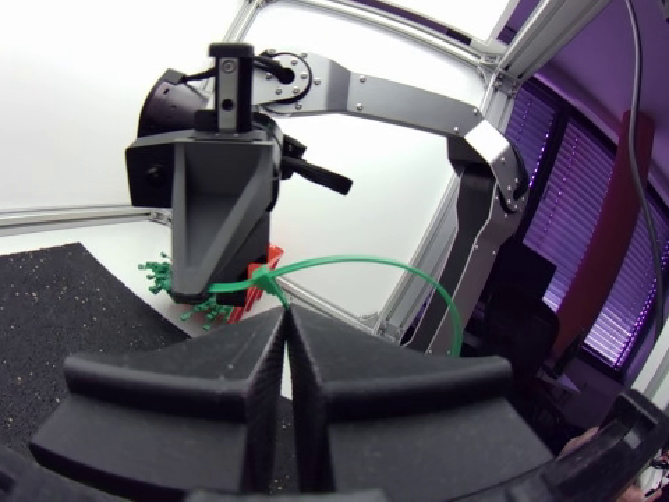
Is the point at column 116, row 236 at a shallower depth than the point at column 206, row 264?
No.

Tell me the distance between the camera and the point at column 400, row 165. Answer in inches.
From the lens, the point at column 400, row 165 is about 29.3 inches away.

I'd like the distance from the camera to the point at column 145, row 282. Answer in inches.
The camera sees the point at column 145, row 282 at a depth of 20.3 inches.

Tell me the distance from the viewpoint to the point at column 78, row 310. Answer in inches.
The distance from the camera to the point at column 78, row 310 comes out to 13.3 inches.

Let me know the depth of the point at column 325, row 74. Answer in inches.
From the viewpoint of this photo, the point at column 325, row 74 is 8.5 inches away.

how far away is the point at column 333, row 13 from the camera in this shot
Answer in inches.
The depth of the point at column 333, row 13 is 27.2 inches.

